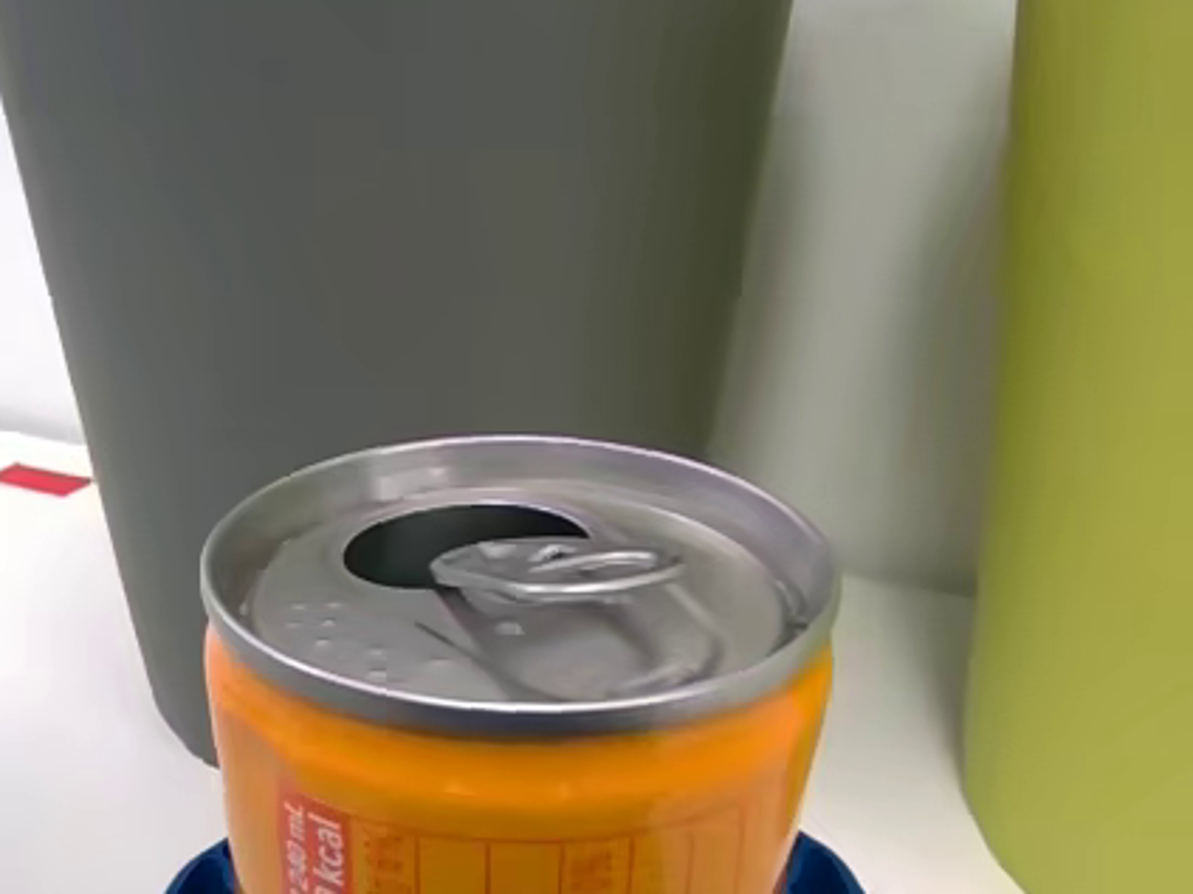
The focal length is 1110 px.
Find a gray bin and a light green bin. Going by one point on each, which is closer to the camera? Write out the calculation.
Gray bin: at (303, 54), depth ≈ 18.2 cm
Light green bin: at (1081, 661), depth ≈ 21.2 cm
Comparison: 18.2 < 21.2
Closer: gray bin
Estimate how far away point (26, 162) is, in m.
0.23
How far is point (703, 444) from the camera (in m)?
0.28
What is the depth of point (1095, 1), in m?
0.18
